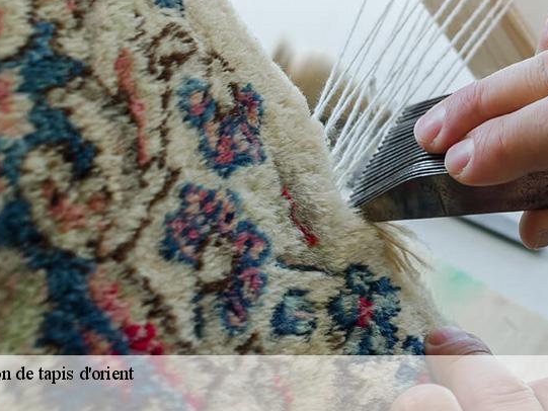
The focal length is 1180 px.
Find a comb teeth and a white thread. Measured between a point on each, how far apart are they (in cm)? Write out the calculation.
Comb teeth: pixel (397, 158), depth ≈ 32.3 cm
White thread: pixel (416, 24), depth ≈ 38.4 cm
Gap in the image plane ≈ 4.2 cm
Depth gap = 38.4 − 32.3 = 6.1 cm
Total distance = √(gap in the image plane² + depth gap²) = √(4.2² + 6.1²) = 7.4 cm
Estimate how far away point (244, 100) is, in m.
0.299
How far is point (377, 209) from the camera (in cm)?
31.5
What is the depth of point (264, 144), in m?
0.301
